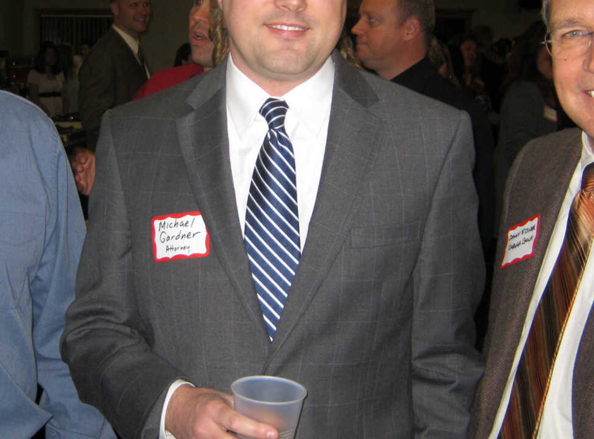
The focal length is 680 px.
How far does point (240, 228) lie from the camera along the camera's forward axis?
1.29 meters

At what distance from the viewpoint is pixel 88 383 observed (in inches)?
52.3

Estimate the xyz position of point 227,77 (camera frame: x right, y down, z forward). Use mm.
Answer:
(-150, -310, 1460)

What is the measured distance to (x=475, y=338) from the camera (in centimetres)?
136

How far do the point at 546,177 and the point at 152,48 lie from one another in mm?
11467

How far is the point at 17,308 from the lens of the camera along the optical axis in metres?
1.41

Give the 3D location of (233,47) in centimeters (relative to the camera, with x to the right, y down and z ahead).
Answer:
(-14, -36, 142)

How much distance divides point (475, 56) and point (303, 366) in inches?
255

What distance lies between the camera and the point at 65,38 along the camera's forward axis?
12.1 metres

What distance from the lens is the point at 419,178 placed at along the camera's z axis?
134cm

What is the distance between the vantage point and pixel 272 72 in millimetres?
1348

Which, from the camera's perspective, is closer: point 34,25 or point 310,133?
point 310,133

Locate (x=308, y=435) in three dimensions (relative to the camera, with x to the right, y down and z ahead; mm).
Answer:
(20, 391, 1266)

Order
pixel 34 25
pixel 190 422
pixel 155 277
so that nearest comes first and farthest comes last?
pixel 190 422 → pixel 155 277 → pixel 34 25

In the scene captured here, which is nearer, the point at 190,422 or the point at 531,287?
the point at 190,422

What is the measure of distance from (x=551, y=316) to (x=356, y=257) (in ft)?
1.42

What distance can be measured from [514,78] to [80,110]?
2736 mm

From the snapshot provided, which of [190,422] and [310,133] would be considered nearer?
[190,422]

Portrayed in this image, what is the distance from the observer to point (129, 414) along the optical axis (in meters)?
1.24

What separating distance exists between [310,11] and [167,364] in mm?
732

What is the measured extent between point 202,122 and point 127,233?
273 millimetres

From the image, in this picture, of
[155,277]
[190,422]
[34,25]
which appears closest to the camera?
[190,422]

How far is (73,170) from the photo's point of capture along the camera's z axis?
2480 millimetres
